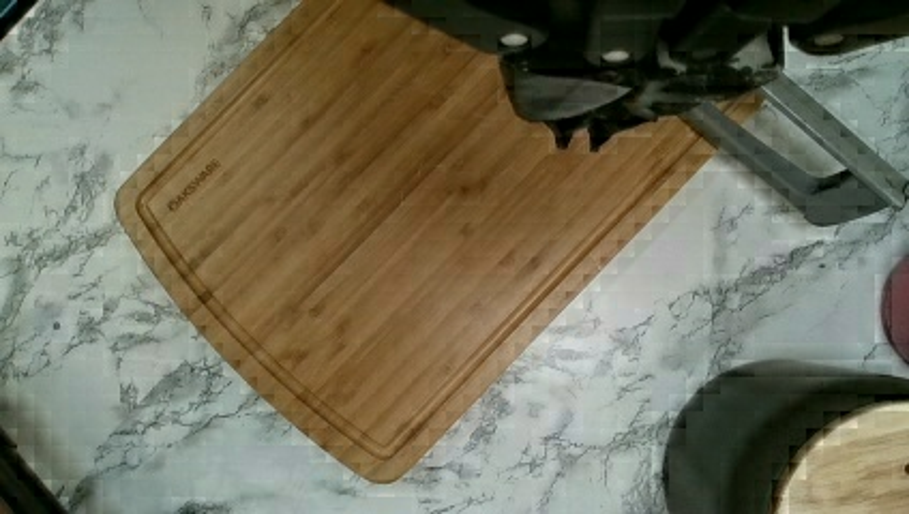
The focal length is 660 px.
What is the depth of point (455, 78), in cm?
48.0
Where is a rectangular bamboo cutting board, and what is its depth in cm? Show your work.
Location: (408, 234)
Endpoints: (255, 51), (543, 326)
Size in pixels = √((543 − 255)² + (326 − 51)²) = 398 px
Actual size ≈ 29.2 cm
Depth = focal length × actual size / size in pixels = 660 × 29.2 / 398 = 48.4 cm
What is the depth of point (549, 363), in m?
0.47
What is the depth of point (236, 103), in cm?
48.9
